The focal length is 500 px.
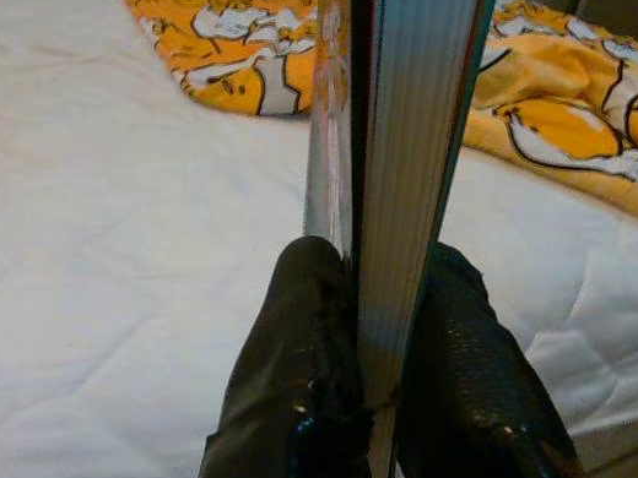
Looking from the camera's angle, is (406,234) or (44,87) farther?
(44,87)

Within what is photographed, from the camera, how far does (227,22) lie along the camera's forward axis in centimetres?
82.6

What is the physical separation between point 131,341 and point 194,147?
0.809 ft

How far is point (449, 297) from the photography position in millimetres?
70

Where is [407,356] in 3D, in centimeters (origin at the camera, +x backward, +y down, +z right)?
(-6.9, 1.6, 1.2)

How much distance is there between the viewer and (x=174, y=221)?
0.429 m

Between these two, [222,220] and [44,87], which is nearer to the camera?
[222,220]

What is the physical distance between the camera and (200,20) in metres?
0.827

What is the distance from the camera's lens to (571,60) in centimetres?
60.7

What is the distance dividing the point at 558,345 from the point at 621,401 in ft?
0.347

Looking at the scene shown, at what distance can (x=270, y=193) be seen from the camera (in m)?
0.468

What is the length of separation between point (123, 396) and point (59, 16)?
771mm

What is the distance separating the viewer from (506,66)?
1.910 ft

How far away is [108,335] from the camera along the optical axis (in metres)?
0.339

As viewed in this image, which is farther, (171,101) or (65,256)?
(171,101)

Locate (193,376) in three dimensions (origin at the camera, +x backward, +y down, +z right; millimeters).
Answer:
(-332, 90, -82)

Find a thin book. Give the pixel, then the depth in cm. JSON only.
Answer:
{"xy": [407, 112], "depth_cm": 5.5}

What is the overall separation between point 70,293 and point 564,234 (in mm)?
417
